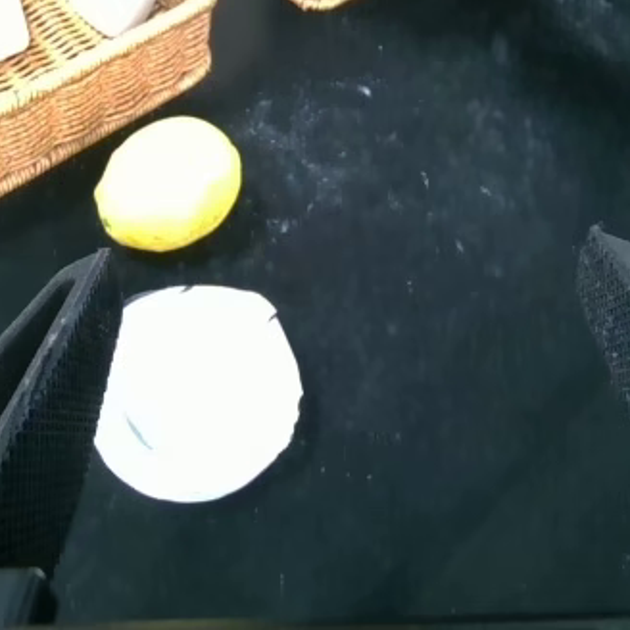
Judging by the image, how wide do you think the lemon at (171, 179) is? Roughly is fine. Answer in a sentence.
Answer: Side to side, the width of the lemon at (171, 179) is about 79 millimeters.
